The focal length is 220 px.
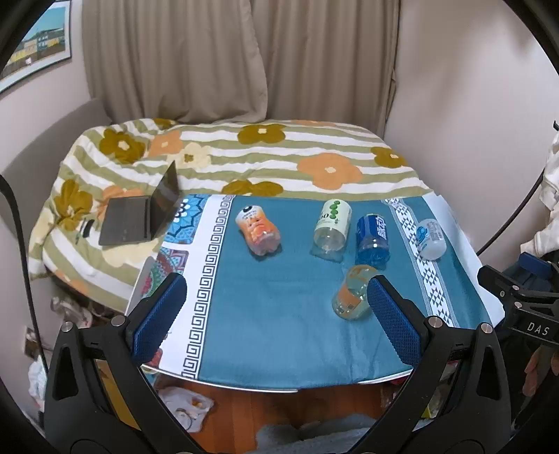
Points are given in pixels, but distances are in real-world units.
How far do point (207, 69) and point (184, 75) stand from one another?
0.586 feet

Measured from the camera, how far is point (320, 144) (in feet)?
3.535

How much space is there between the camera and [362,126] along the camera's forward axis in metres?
1.485

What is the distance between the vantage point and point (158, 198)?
759mm

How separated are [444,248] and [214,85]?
1.455 m

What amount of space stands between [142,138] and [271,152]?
855mm

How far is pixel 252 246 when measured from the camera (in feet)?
1.205

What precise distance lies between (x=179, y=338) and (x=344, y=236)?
1.072 feet

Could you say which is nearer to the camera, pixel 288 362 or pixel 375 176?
pixel 288 362

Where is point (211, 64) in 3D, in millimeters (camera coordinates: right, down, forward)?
(-419, -945, 1080)

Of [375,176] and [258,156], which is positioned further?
[258,156]

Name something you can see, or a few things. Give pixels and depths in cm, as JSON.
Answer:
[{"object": "laptop", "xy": [143, 214], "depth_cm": 72.6}]

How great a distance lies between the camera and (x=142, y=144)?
3.520 feet

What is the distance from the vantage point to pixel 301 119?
4.791 ft

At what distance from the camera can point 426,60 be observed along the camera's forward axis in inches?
30.86

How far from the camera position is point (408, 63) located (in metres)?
0.934

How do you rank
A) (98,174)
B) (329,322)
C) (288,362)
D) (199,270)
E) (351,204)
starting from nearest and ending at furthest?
1. (288,362)
2. (329,322)
3. (199,270)
4. (351,204)
5. (98,174)

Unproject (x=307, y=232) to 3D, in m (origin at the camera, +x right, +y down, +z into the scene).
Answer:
(0.060, 0.039, 0.438)
